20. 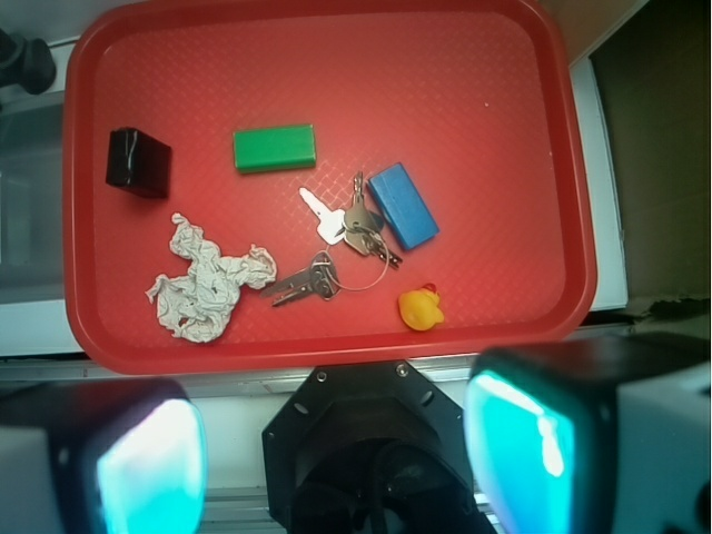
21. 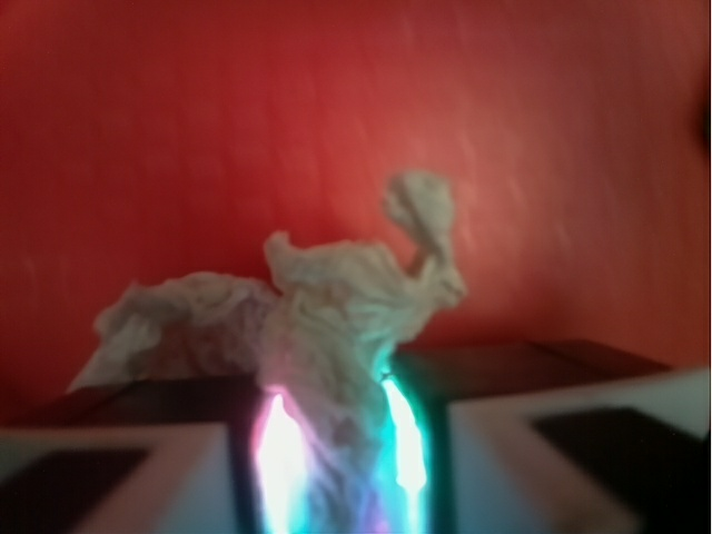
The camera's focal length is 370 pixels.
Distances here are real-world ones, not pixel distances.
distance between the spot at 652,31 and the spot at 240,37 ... 3.8 inches
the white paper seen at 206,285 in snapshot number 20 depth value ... 10.9 inches
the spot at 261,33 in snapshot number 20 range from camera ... 12.1 inches
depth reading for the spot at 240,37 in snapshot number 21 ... 2.9 inches
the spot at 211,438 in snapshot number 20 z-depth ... 11.4 inches
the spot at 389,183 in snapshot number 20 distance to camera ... 11.3 inches
